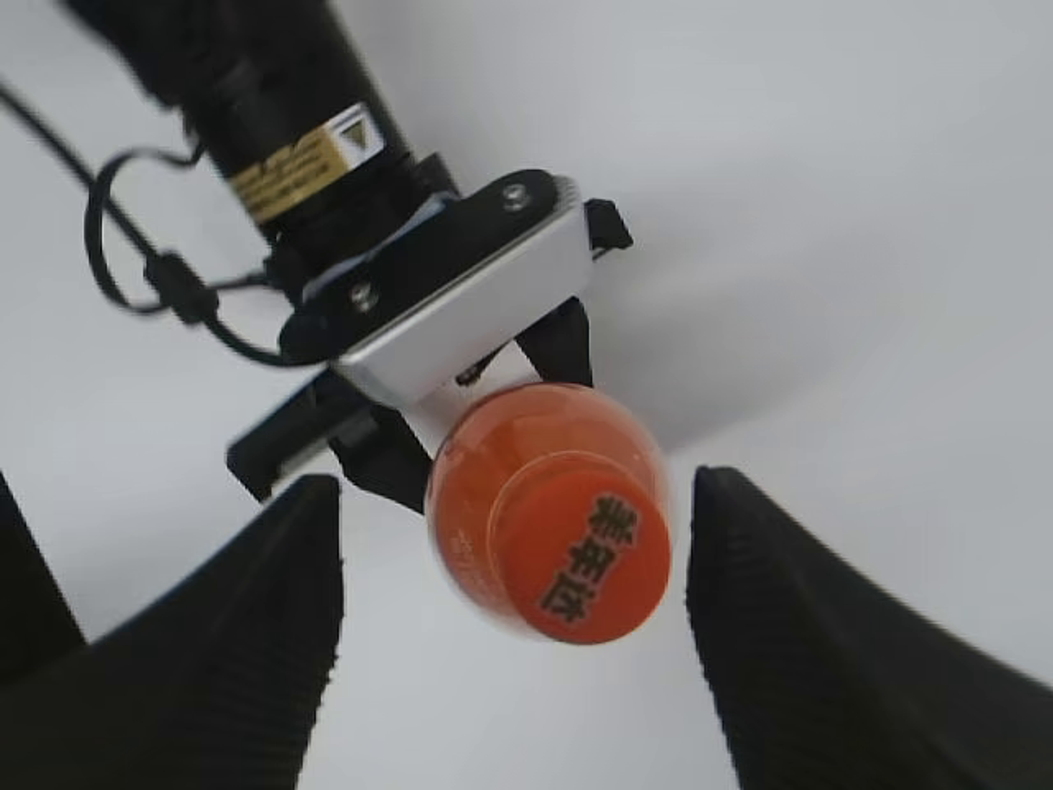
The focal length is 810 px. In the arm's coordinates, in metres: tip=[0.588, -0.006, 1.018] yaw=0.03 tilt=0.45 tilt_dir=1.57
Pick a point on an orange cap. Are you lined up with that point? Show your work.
Orange cap: pixel (583, 552)
Going straight down, the gripper lands at: (519, 520)
Offset right in the picture ≈ 0.011 m
Offset up in the picture ≈ -0.005 m
Picture right, in the arm's axes = (cos(yaw), sin(yaw)) = (cos(0.03), sin(0.03)) = (1.000, 0.030)
Picture up, in the arm's axes = (-sin(yaw), cos(yaw)) = (-0.030, 1.000)
Move = offset right * picture right + offset up * picture up = 0.011 * (1.000, 0.030) + (-0.005) * (-0.030, 1.000) = (0.011, -0.005) m
New position = tip + move = (0.588, -0.006) + (0.011, -0.005) = (0.599, -0.011) m
Distance to move = sqrt(0.011^2 + (-0.005)^2) = 0.012 m
Lined up (within 0.02 m)? 0.012 < 0.02, so yes
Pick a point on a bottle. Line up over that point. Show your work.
Bottle: pixel (547, 514)
Going straight down, the gripper lands at: (519, 520)
Offset right in the picture ≈ 0.005 m
Offset up in the picture ≈ 0.001 m
Picture right, in the arm's axes = (cos(yaw), sin(yaw)) = (cos(0.03), sin(0.03)) = (1.000, 0.030)
Picture up, in the arm's axes = (-sin(yaw), cos(yaw)) = (-0.030, 1.000)
Move = offset right * picture right + offset up * picture up = 0.005 * (1.000, 0.030) + 0.001 * (-0.030, 1.000) = (0.005, 0.001) m
New position = tip + move = (0.588, -0.006) + (0.005, 0.001) = (0.593, -0.005) m
Distance to move = sqrt(0.005^2 + 0.001^2) = 0.005 m
Lined up before moving (within 0.02 m)? 0.005 < 0.02, so yes
